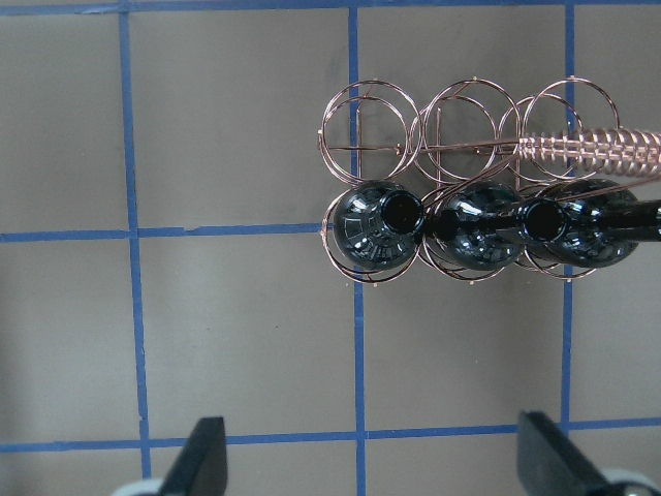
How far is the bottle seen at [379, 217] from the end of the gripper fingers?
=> Around 14.0 centimeters
